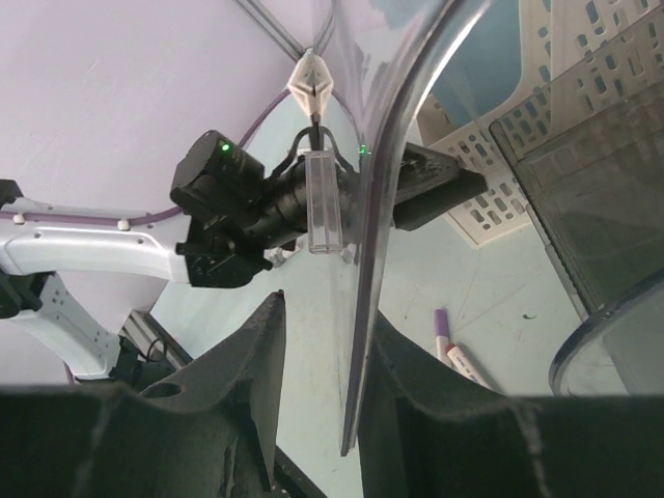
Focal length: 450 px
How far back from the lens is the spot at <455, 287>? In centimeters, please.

48.2 centimeters

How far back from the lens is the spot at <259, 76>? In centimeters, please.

107.3 centimeters

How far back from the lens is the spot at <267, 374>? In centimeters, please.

9.1 centimeters

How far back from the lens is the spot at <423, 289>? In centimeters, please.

50.8 centimeters

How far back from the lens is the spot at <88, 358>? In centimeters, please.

60.3 centimeters

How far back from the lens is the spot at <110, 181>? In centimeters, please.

91.6 centimeters

